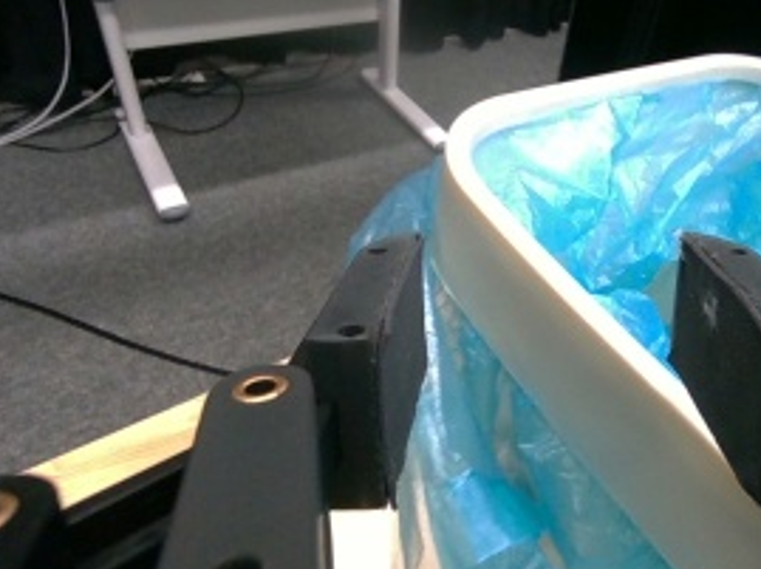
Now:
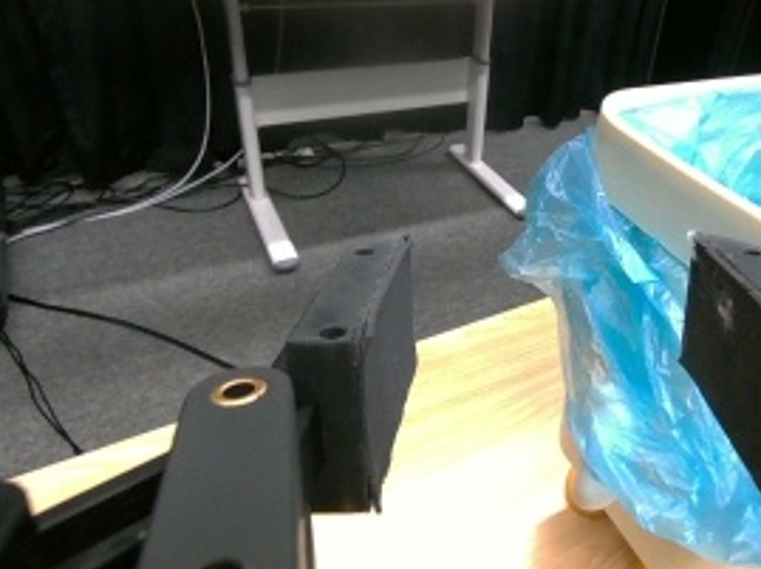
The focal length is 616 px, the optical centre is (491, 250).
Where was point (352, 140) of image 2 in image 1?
[249, 63]
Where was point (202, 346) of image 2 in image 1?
[75, 313]
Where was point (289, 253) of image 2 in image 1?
[179, 199]
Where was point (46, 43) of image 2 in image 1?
out of view
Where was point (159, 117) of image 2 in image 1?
[5, 37]
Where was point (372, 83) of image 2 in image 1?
out of view
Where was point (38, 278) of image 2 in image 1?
out of view
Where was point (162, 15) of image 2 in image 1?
out of view
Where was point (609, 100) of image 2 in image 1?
[464, 124]
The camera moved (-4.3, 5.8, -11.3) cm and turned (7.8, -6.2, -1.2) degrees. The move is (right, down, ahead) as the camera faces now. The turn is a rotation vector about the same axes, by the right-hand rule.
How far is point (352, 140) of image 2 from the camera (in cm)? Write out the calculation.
In image 1: (249, 63)
Lens distortion: small
Without the rotation = (249, 63) rotated by (-7.8, 6.2, 1.2) degrees = (332, 152)
Parallax in x = 332 − 352 = -20 px
Pixels from centre = 332 − 491 = -159 px
Depth = (focal length × move right − pixels from centre × move ahead) / parallax = (616 × (-4.3) − (-159) × (-11.3)) / (-20) = (-2648.8 − 1796.7) / (-20) = -4445.5 / (-20) = 222.3 cm
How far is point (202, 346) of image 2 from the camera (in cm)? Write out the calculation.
In image 1: (75, 313)
Lens distortion: small
Without the rotation = (75, 313) rotated by (-7.8, 6.2, 1.2) degrees = (156, 385)
Parallax in x = 156 − 202 = -46 px
Pixels from centre = 156 − 491 = -335 px
Depth = (focal length × move right − pixels from centre × move ahead) / parallax = (616 × (-4.3) − (-335) × (-11.3)) / (-46) = (-2648.8 − 3785.5) / (-46) = -6434.3 / (-46) = 139.9 cm
